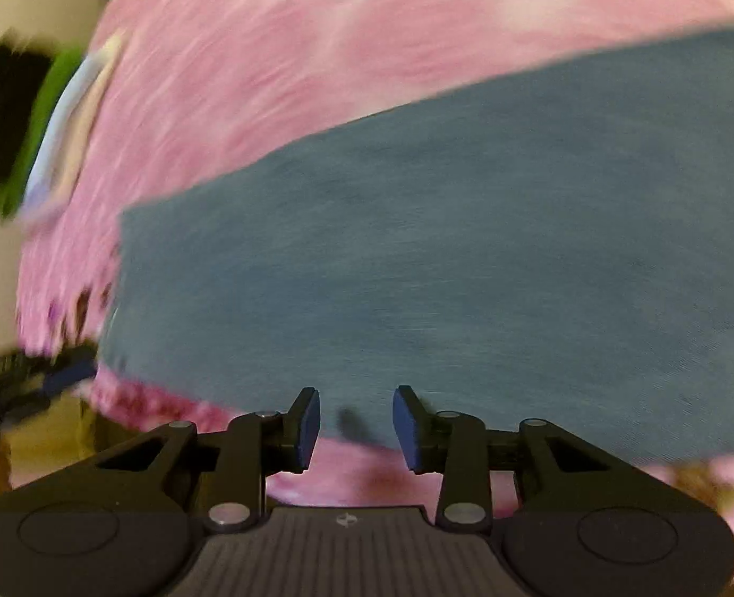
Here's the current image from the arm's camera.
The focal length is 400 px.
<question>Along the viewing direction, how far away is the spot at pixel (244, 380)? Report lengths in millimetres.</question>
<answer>around 253 mm</answer>
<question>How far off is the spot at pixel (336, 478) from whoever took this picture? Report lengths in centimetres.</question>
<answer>around 22.1 cm</answer>
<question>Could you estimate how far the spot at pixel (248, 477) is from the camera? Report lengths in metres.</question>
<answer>around 0.067 m</answer>
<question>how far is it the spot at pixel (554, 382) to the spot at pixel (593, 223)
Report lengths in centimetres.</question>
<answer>around 7.7 cm</answer>
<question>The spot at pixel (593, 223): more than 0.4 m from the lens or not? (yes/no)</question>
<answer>no</answer>
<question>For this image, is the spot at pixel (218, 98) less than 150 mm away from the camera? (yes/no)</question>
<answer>no</answer>
